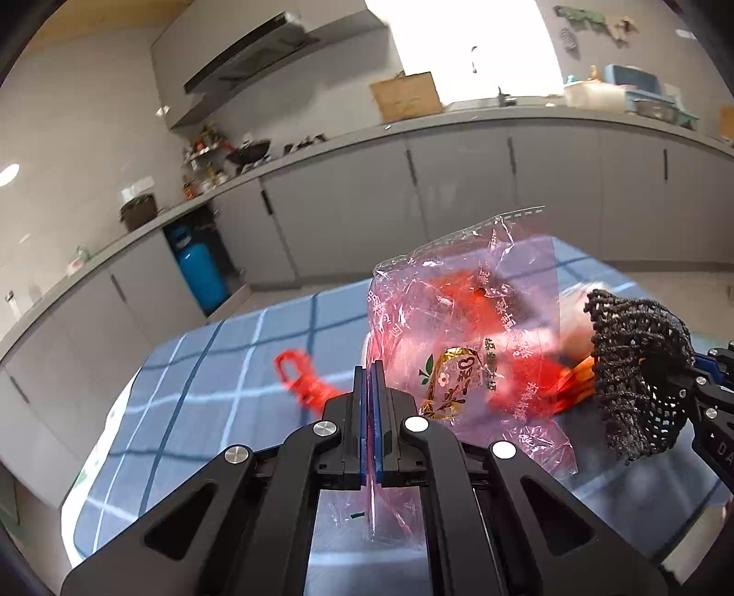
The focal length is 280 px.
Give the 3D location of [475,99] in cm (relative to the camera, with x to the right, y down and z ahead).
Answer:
(65.1, -117.3, 124.6)

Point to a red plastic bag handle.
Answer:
(297, 371)

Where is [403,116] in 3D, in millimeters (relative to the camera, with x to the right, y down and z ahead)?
(217, -1028, 1328)

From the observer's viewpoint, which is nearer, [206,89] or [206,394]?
[206,394]

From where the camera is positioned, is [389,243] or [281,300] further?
[281,300]

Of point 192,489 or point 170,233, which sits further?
point 170,233

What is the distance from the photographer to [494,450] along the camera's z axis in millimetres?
62

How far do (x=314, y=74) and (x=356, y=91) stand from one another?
0.337m

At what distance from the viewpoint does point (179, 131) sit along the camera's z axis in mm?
1680

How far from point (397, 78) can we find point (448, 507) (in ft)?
5.469

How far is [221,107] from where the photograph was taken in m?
1.714

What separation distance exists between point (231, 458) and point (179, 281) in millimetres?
1682

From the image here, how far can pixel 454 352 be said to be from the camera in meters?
0.116

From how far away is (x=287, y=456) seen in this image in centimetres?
6.3

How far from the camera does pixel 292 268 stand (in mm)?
1685

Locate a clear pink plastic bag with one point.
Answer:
(467,329)

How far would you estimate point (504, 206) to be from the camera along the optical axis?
106.7 centimetres

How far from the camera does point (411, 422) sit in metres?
0.077

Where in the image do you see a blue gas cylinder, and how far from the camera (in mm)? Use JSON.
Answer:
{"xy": [201, 270], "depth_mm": 1614}

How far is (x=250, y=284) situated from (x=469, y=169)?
1569 mm
